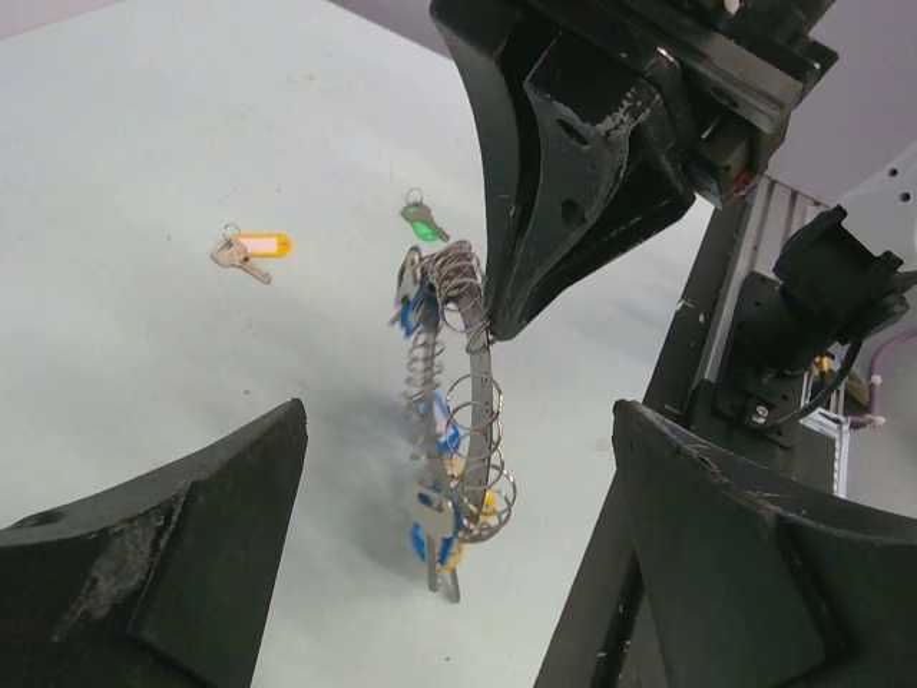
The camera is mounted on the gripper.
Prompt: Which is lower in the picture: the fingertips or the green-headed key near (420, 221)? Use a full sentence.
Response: The fingertips are lower in the picture.

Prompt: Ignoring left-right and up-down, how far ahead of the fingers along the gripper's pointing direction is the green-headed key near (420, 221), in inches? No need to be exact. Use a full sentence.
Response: The along-axis distance from the fingertips to the green-headed key near (420, 221) works out to 13 inches.

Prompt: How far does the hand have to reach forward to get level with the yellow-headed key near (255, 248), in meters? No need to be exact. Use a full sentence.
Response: The approach depth from the fingertips to the yellow-headed key near (255, 248) is about 0.27 meters.

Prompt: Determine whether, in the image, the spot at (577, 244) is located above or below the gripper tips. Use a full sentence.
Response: The spot at (577, 244) appears above the gripper tips in the image.

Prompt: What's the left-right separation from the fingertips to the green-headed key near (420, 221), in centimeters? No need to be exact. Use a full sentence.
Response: To be in line with the green-headed key near (420, 221), the fingertips should slide 4 centimeters left.

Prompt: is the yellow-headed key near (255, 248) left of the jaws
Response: Yes

